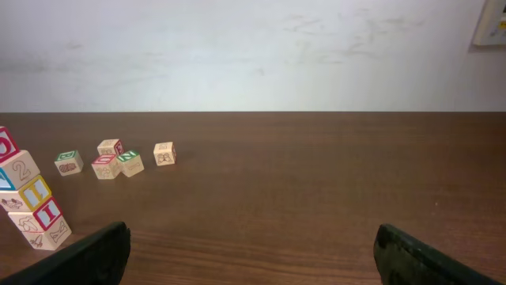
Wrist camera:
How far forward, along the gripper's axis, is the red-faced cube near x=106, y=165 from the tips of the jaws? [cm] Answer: About 28.4 cm.
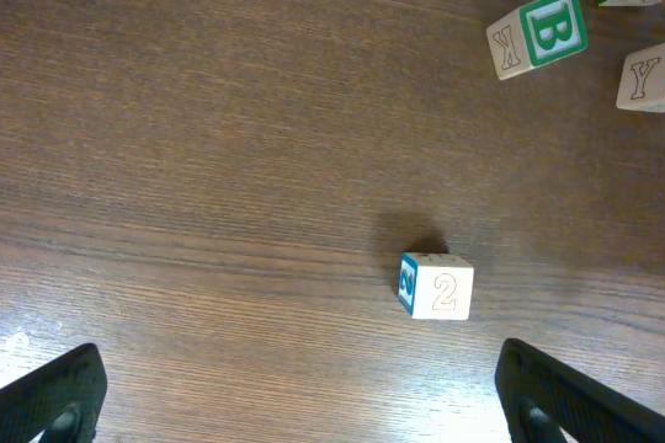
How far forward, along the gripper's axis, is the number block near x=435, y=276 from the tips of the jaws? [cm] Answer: About 10.4 cm.
